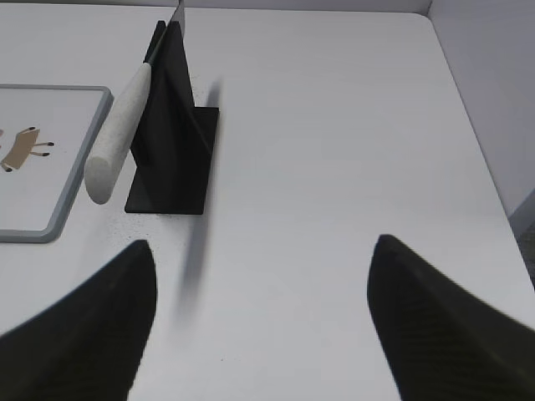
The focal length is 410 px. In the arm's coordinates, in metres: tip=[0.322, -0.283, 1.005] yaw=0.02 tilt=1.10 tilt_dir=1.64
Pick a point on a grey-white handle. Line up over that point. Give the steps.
Grey-white handle: at (104, 162)
Going straight down, the gripper lands: below the picture
Offset right in the picture ~ -0.105 m
Offset up in the picture ~ 0.118 m
Picture right, in the arm's axes = (cos(yaw), sin(yaw)) = (cos(0.02), sin(0.02)) = (1.000, 0.020)
Picture up, in the arm's axes = (-sin(yaw), cos(yaw)) = (-0.020, 1.000)
Move = offset right * picture right + offset up * picture up = -0.105 * (1.000, 0.020) + 0.118 * (-0.020, 1.000) = (-0.107, 0.116) m
Target = tip + move = (0.322, -0.283) + (-0.107, 0.116) = (0.215, -0.167) m
Distance to move = sqrt((-0.107)**2 + 0.116**2) = 0.158 m
Lined up already (within 0.02 m)? 0.158 >= 0.02, so no
